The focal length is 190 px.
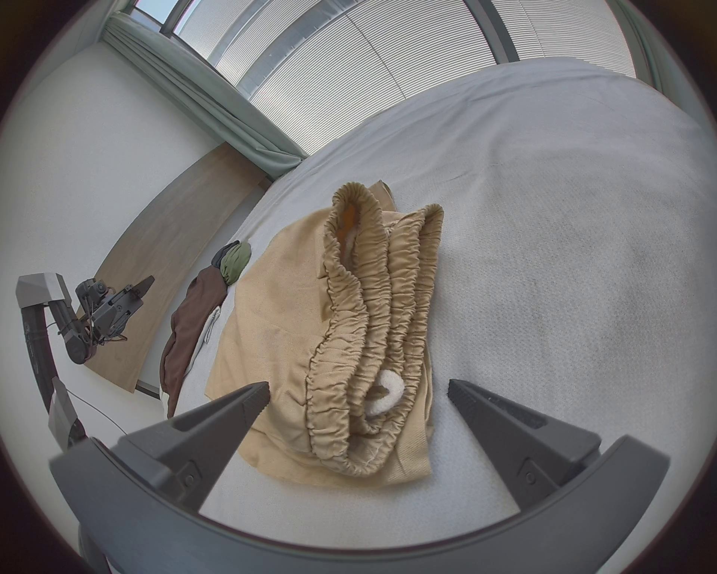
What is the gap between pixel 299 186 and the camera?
55.3cm

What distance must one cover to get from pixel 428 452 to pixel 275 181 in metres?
1.448

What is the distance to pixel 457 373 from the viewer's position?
0.268 ft

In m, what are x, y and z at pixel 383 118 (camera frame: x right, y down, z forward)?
(0.095, -0.624, 0.570)

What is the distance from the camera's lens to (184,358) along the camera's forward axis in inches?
13.35

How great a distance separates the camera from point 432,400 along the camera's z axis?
0.082m

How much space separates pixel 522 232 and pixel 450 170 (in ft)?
0.367

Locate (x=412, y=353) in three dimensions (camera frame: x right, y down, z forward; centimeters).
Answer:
(2.8, 3.3, 9.4)

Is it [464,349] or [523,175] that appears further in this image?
[523,175]

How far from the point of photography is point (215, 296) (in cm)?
41.1

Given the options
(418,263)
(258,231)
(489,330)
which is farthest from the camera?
(258,231)

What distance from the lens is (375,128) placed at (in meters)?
0.507

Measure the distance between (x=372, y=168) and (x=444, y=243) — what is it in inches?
9.17

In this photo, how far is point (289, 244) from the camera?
195 millimetres

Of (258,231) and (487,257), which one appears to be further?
(258,231)

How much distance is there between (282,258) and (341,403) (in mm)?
159

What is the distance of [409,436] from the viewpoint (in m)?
0.075

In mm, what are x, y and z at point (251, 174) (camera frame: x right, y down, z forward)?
(-720, -765, 1098)

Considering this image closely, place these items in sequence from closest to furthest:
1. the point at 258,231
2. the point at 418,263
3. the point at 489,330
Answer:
the point at 489,330 → the point at 418,263 → the point at 258,231

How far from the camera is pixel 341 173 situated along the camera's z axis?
0.377 meters

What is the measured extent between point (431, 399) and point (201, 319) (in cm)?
50.1

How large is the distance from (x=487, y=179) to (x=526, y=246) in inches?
3.12
